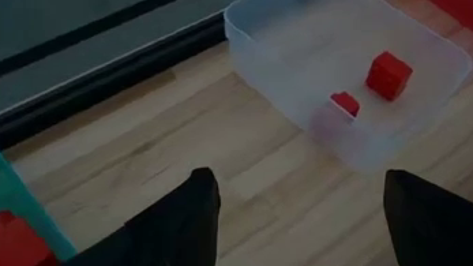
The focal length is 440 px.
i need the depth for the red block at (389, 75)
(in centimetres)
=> About 39.2 centimetres
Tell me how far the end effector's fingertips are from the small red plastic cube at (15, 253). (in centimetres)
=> About 24.5 centimetres
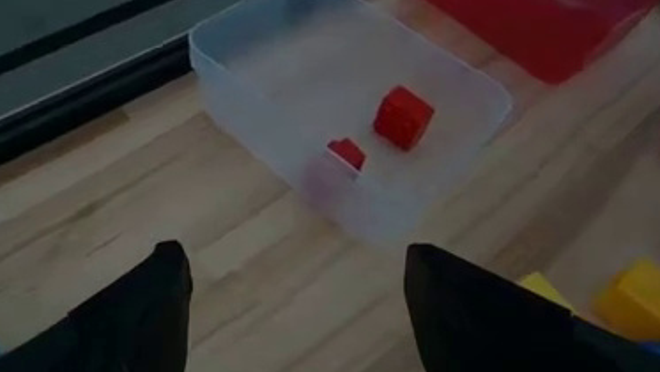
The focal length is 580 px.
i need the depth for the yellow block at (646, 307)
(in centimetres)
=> About 31.7 centimetres
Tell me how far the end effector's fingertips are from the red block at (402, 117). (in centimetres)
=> About 30.5 centimetres
